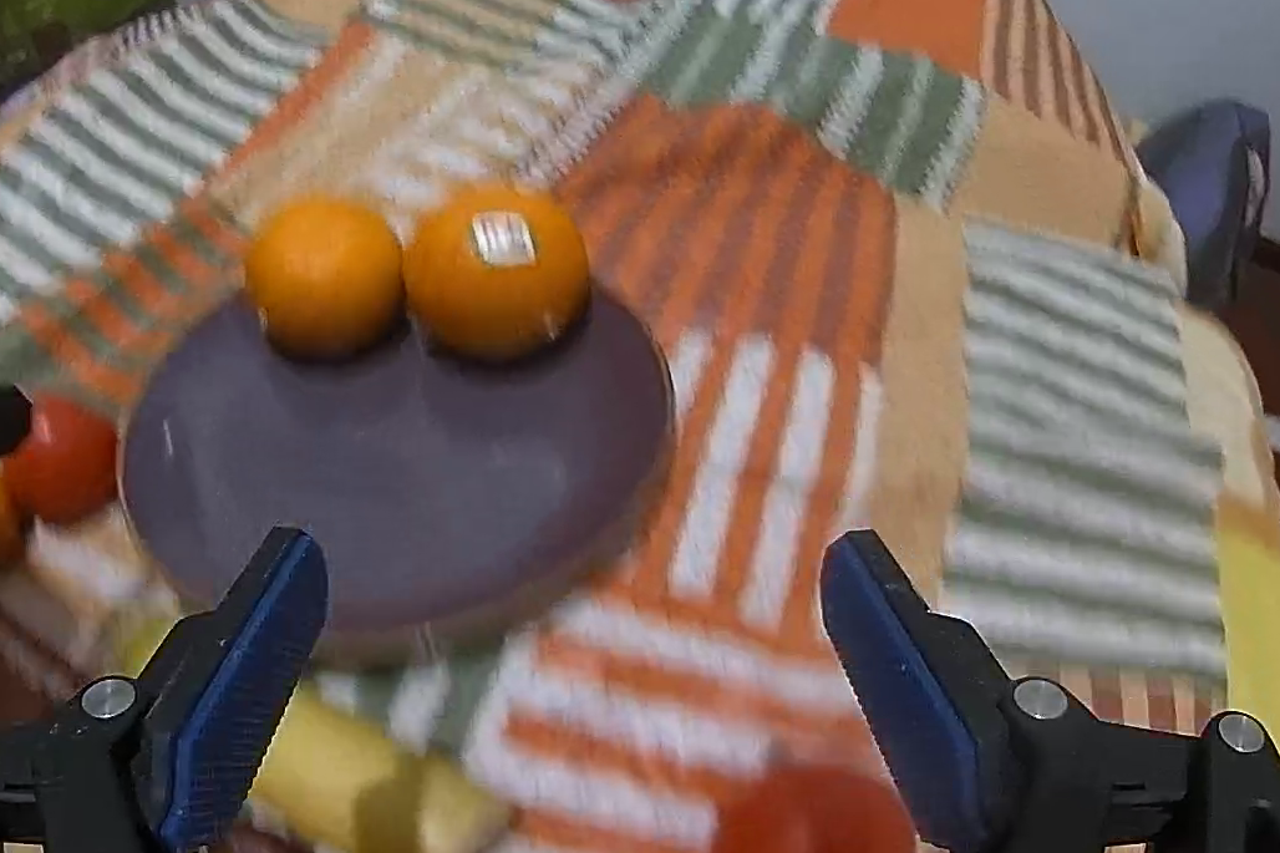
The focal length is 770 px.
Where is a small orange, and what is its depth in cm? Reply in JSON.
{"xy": [498, 268], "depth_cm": 25.6}
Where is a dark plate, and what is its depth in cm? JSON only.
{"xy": [456, 492], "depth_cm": 24.3}
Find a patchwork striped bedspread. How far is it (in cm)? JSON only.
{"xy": [816, 127], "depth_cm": 39.7}
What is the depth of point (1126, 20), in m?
1.042
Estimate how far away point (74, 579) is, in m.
0.214
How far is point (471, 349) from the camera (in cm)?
27.4
